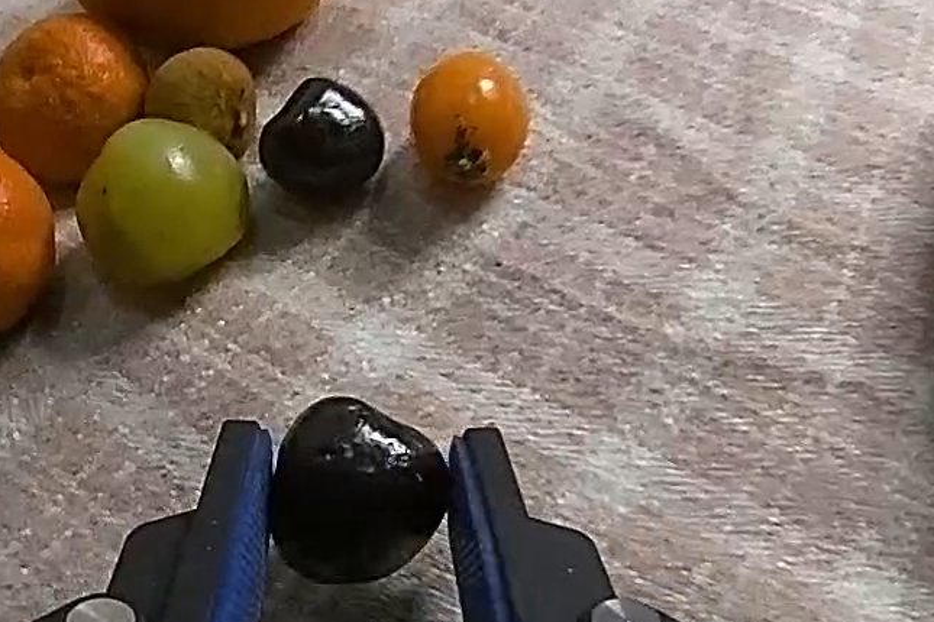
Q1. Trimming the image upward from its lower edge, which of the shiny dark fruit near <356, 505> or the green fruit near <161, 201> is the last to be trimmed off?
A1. the green fruit

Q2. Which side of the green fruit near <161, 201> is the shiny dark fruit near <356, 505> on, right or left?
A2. right

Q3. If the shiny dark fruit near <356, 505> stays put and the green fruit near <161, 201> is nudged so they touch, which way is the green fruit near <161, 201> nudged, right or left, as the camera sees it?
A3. right

